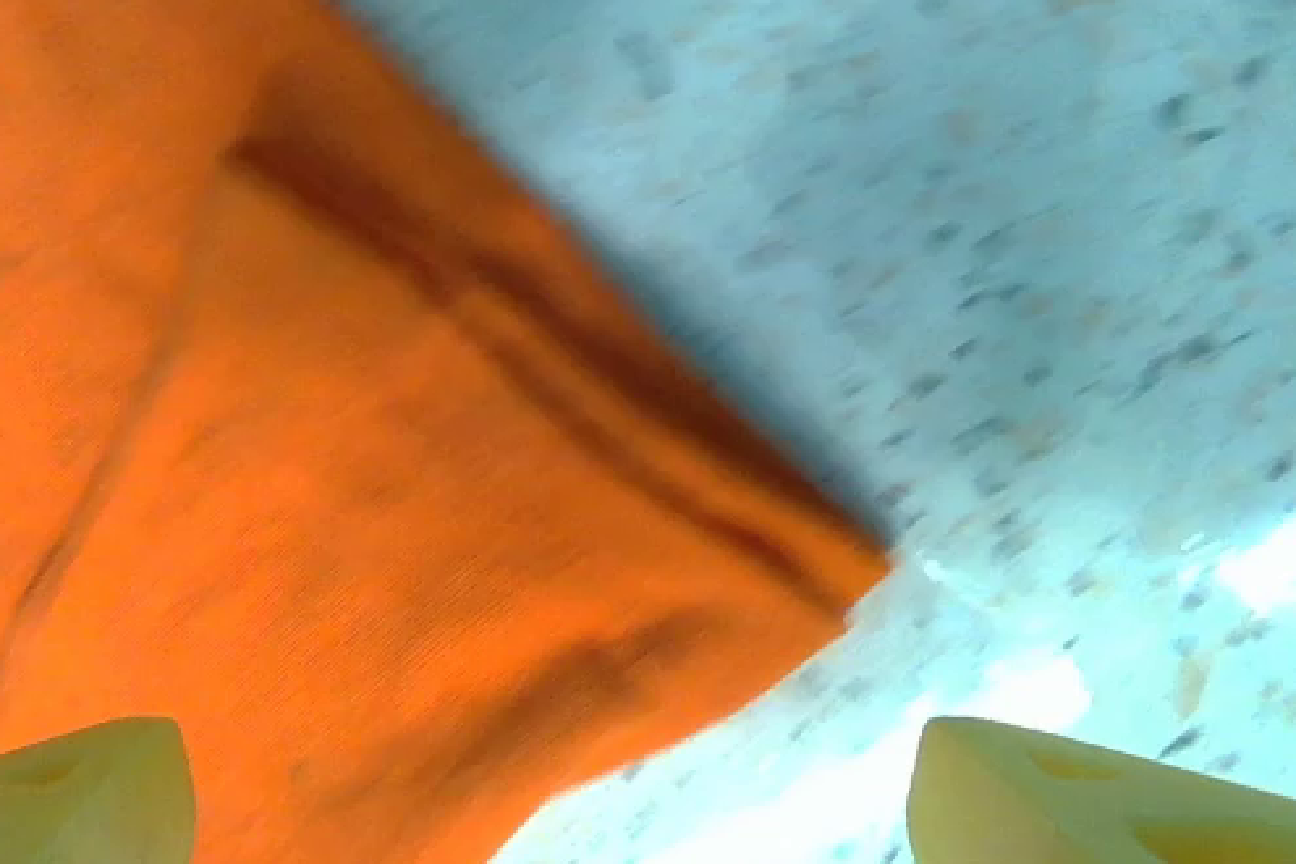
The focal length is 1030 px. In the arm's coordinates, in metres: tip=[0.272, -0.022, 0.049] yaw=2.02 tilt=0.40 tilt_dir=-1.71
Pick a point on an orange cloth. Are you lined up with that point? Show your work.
Orange cloth: pixel (147, 375)
Going straight down, the gripper lands at: (645, 597)
Gap right in the image ≈ -0.076 m
Gap up in the image ≈ 0.022 m
Image right, in the arm's axes = (cos(yaw), sin(yaw)) = (cos(2.02), sin(2.02)) = (-0.434, 0.901)
Image up, in the arm's axes = (-sin(yaw), cos(yaw)) = (-0.901, -0.434)
Move = gap right * image right + gap up * image up = -0.076 * (-0.434, 0.901) + 0.022 * (-0.901, -0.434) = (0.013, -0.078) m
Goal = tip + move = (0.272, -0.022) + (0.013, -0.078) = (0.285, -0.100) m
Length of the move = sqrt(0.013^2 + (-0.078)^2) = 0.079 m
Lined up (within 0.02 m)? 0.079 >= 0.02, so no
